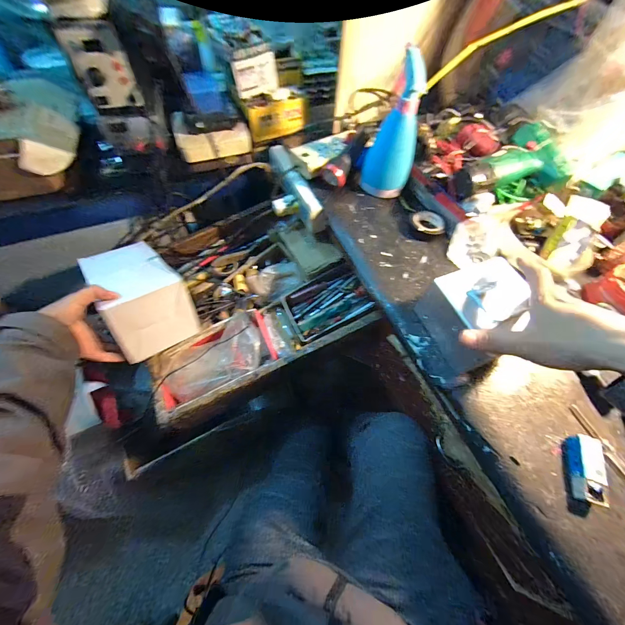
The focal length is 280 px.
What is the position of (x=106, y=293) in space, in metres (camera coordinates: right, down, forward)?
(-0.309, -0.029, 0.424)

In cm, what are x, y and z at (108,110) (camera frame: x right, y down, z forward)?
(-38.0, -37.6, 52.7)

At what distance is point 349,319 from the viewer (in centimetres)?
51.8

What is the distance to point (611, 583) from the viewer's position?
10.78 inches

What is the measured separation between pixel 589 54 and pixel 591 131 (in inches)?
4.63

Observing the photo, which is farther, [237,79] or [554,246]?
[237,79]

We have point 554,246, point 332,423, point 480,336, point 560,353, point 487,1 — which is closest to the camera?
point 560,353

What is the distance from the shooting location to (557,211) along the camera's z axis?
0.46 metres

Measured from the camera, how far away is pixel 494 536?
40.6cm

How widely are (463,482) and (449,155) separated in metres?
0.55

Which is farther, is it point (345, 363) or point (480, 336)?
point (345, 363)

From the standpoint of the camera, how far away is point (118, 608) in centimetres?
62.5

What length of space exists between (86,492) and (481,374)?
84.0cm

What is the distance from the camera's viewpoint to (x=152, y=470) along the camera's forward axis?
72.3 cm

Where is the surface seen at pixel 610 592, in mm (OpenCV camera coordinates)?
(285, 268, 271)

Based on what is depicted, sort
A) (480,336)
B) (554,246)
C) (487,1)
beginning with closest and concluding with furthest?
(480,336) → (554,246) → (487,1)

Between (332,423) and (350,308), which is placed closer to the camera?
(350,308)

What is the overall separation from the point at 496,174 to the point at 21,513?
2.259 ft

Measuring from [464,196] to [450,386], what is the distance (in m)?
0.31

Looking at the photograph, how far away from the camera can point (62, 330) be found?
0.37 m

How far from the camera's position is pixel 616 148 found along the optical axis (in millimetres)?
494

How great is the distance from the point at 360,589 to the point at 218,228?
688 mm

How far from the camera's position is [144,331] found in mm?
478
